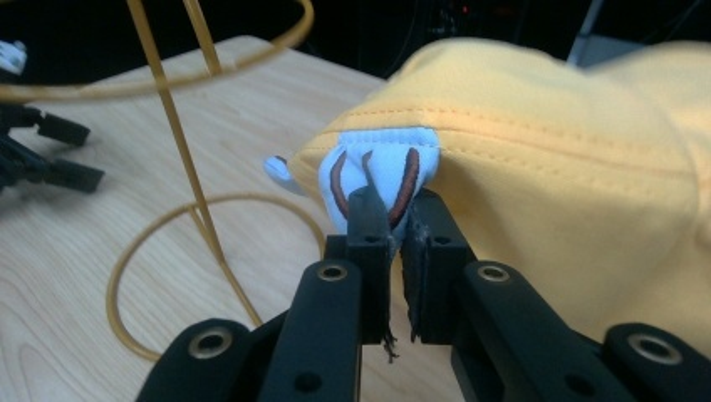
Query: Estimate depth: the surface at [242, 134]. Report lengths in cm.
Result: That's 41.7 centimeters.
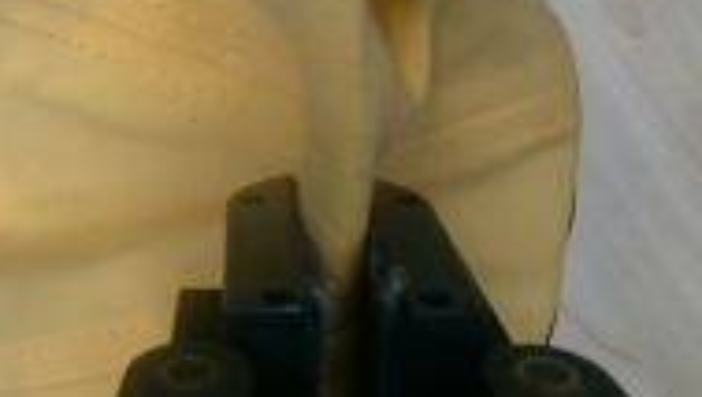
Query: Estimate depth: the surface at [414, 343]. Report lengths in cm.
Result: That's 7.9 centimeters.
